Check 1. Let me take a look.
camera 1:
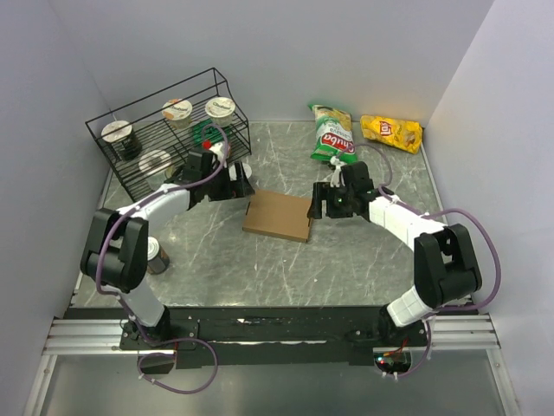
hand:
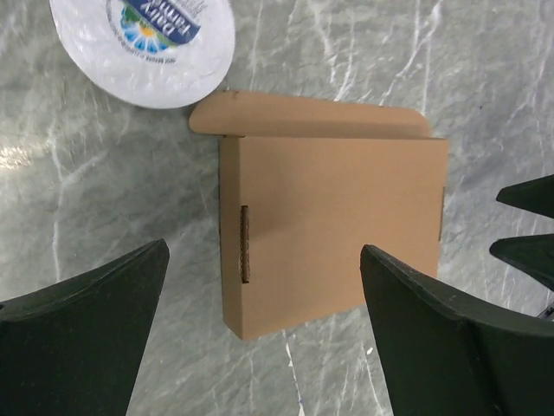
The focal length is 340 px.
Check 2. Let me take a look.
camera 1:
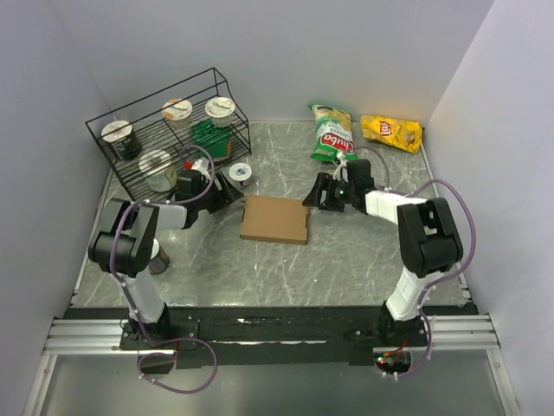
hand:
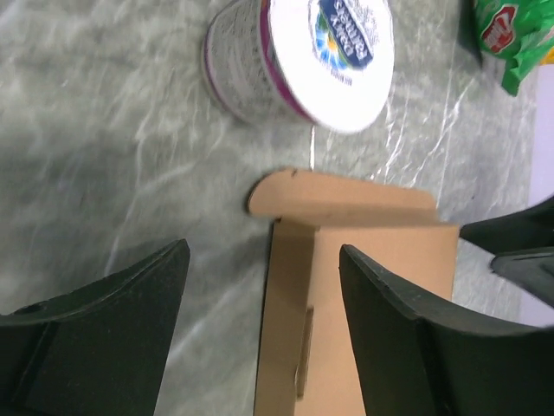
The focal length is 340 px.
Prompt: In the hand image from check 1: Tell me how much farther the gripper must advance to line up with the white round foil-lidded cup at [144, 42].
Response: It's 62 millimeters.

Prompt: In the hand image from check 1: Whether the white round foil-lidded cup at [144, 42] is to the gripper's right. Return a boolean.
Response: false

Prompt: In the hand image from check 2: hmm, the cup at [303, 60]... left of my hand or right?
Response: That's right.

